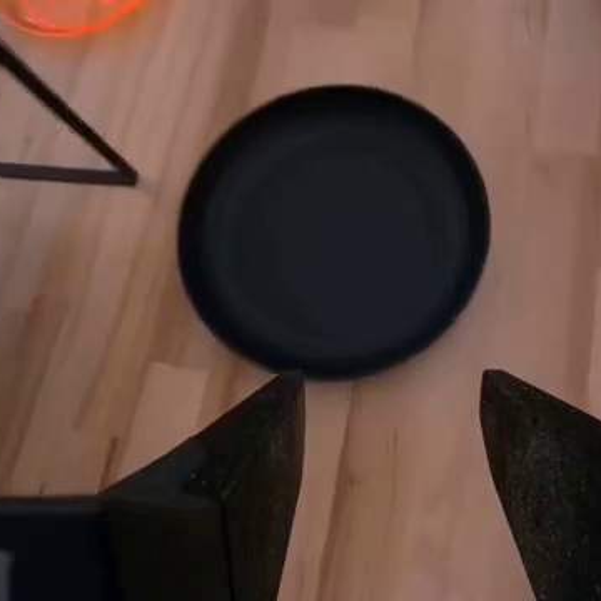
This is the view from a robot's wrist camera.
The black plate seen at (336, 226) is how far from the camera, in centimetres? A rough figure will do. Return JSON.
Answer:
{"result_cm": 36}
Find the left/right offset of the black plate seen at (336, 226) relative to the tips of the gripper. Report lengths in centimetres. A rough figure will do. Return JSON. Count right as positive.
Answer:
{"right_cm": -2}
